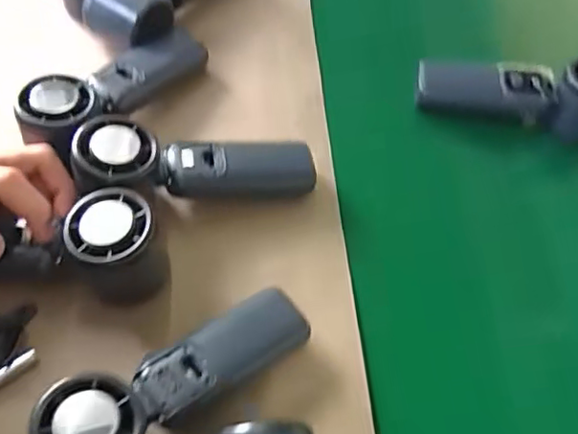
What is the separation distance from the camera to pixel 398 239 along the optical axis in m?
0.544

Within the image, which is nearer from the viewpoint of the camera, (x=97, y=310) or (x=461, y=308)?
(x=97, y=310)

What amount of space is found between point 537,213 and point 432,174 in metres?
0.094

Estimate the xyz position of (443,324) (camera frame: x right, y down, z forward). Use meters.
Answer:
(0.140, 0.098, 0.542)

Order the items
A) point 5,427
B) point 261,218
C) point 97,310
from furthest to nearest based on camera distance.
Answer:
point 261,218, point 97,310, point 5,427

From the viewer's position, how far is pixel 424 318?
0.546 metres

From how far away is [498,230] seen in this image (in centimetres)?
52.8

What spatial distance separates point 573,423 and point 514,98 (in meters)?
0.275

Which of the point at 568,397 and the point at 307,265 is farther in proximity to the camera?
the point at 568,397

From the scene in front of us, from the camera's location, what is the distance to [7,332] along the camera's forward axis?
1.144 feet

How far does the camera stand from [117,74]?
1.432 ft

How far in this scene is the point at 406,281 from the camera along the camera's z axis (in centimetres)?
54.6

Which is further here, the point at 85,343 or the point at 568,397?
the point at 568,397

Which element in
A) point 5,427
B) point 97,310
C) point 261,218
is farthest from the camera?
point 261,218

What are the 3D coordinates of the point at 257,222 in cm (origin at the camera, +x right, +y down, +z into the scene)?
(-2.2, 0.4, 41.6)

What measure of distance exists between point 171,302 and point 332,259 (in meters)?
0.112

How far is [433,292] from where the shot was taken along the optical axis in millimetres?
543

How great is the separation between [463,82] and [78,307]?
0.344 meters

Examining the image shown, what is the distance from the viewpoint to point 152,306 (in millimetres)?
372

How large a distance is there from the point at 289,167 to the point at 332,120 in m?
0.142

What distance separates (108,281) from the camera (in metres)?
0.377

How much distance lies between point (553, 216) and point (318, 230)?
0.752ft

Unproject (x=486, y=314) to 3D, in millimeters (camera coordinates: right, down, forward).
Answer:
(176, 87, 533)
